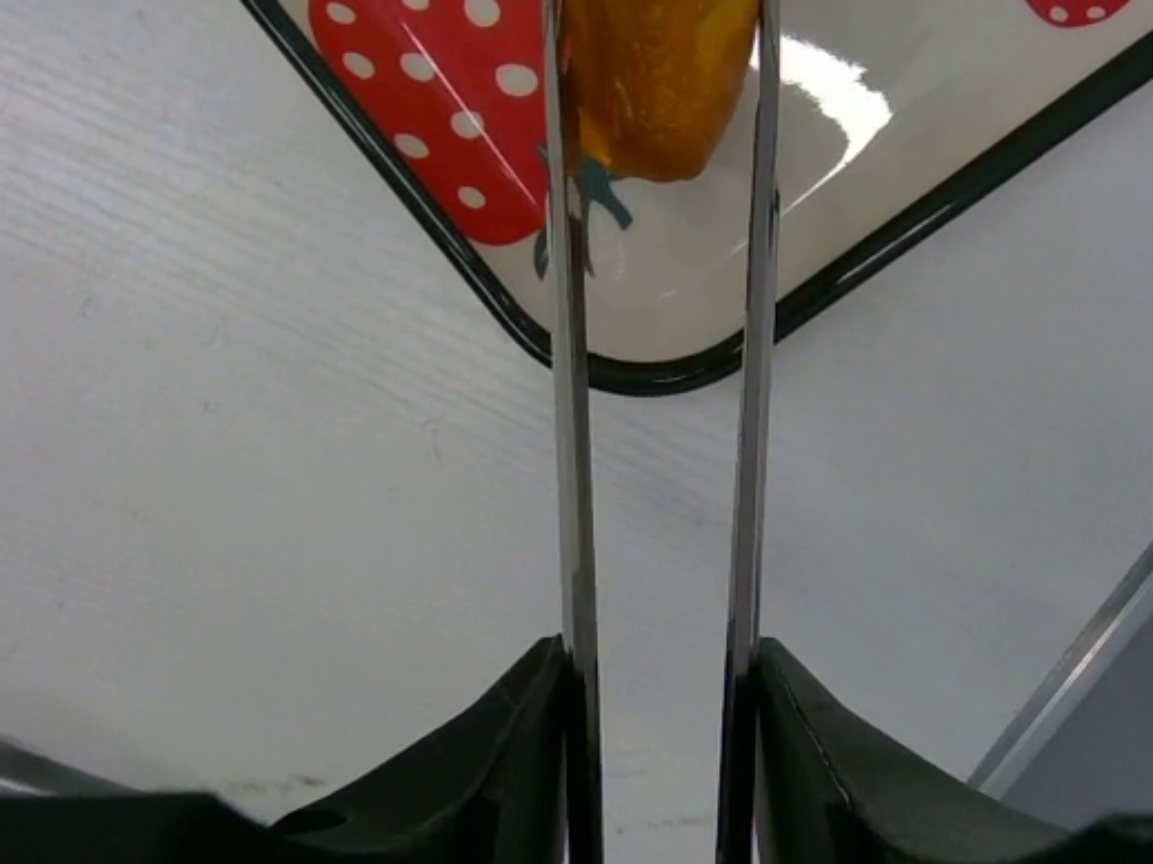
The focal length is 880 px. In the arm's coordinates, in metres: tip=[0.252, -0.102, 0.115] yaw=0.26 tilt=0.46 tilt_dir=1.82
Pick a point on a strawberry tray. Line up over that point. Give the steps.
Strawberry tray: pixel (918, 138)
Spot straight below the gripper: (661, 437)
Gap right in the image ≈ 0.063 m
Gap up in the image ≈ 0.077 m
Image right, in the arm's axes = (cos(yaw), sin(yaw)) = (cos(0.26), sin(0.26)) = (0.966, 0.257)
Image up, in the arm's axes = (-sin(yaw), cos(yaw)) = (-0.257, 0.966)
Move = gap right × image right + gap up × image up = 0.063 × (0.966, 0.257) + 0.077 × (-0.257, 0.966) = (0.041, 0.091) m
New position = tip + move = (0.252, -0.102) + (0.041, 0.091) = (0.293, -0.011) m
Length of the move = √(0.041² + 0.091²) = 0.100 m
Lined up already (within 0.02 m)? 0.100 ≥ 0.02, so no
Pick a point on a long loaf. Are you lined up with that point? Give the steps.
Long loaf: pixel (647, 72)
Spot straight below the gripper: (661, 437)
Gap right in the image ≈ -0.003 m
Gap up in the image ≈ 0.088 m
Image right, in the arm's axes = (cos(yaw), sin(yaw)) = (cos(0.26), sin(0.26)) = (0.966, 0.257)
Image up, in the arm's axes = (-sin(yaw), cos(yaw)) = (-0.257, 0.966)
Move = gap right × image right + gap up × image up = -0.003 × (0.966, 0.257) + 0.088 × (-0.257, 0.966) = (-0.026, 0.084) m
New position = tip + move = (0.252, -0.102) + (-0.026, 0.084) = (0.226, -0.018) m
Length of the move = √((-0.026)² + 0.084²) = 0.088 m
Lined up (within 0.02 m)? 0.088 ≥ 0.02, so no
